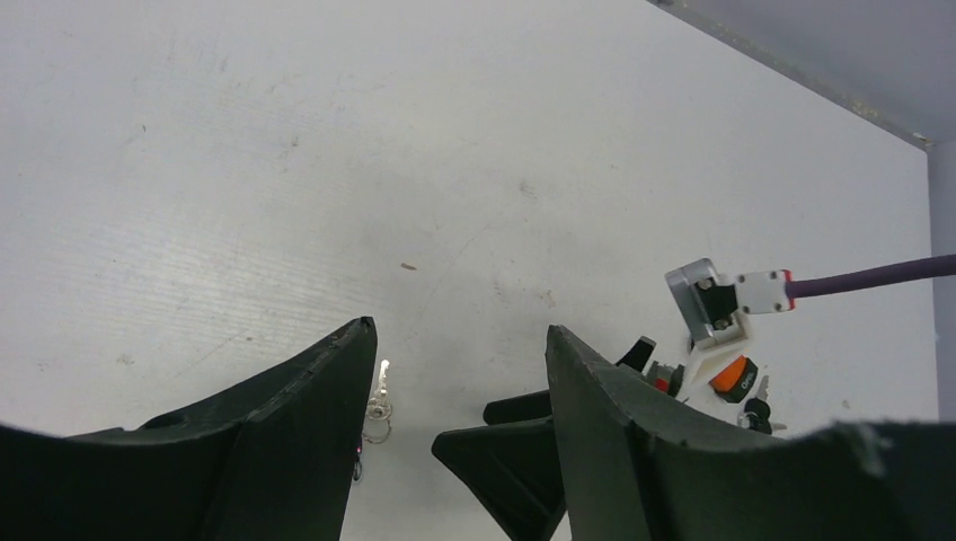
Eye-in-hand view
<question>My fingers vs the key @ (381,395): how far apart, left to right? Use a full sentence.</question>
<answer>Measured sideways from the fingers, the position of the key @ (381,395) is 6.5 centimetres left.</answer>
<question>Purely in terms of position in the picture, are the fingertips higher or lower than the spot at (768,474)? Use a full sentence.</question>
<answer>The fingertips are higher in the picture.</answer>
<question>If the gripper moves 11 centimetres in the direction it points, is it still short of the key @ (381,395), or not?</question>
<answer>no</answer>
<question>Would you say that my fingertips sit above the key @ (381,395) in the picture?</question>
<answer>Yes.</answer>
